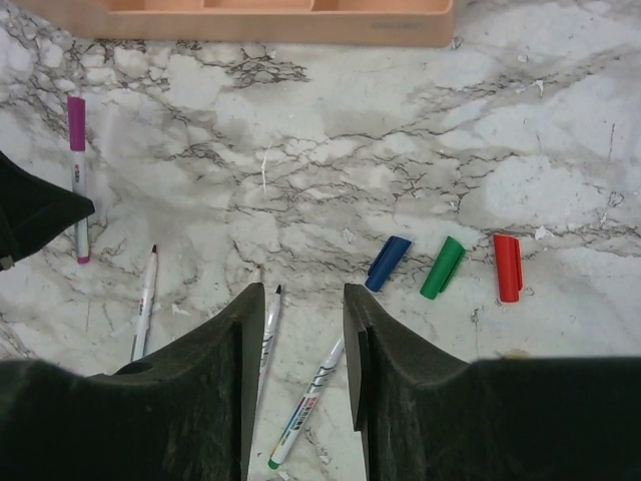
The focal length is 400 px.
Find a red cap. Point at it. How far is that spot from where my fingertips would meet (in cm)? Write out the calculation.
Where the fingertips would meet: pixel (304, 290), depth ≈ 14.9 cm
Red cap: pixel (506, 246), depth ≈ 23.7 cm
Forward = object depth − fingertip depth = 23.7 − 14.9 = 8.8 cm
Right of the fingertips ≈ 11.8 cm
Down from the fingertips ≈ -1.6 cm
Distance = √(forward² + right² + down²) = √(8.8² + 11.8² + (-1.6)²) = 14.8 cm
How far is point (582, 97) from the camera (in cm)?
23.2
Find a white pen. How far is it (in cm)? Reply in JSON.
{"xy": [307, 401], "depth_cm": 28.2}
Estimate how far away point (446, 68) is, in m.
0.255
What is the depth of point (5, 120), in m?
0.382
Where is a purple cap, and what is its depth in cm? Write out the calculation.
Location: (76, 104)
Edges: (76, 97), (77, 150)
Apparent size = √((77 − 76)² + (150 − 97)²) = 53 px
Actual size ≈ 4.1 cm
Distance from the camera = focal length × actual size / apparent size = 400 × 4.1 / 53 = 30.9 cm
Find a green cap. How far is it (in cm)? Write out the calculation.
Location: (453, 253)
Edges: (428, 298), (458, 241)
Apparent size = √((458 − 428)² + (298 − 241)²) = 64 px
Actual size ≈ 4.1 cm
Distance from the camera = focal length × actual size / apparent size = 400 × 4.1 / 64 = 25.6 cm
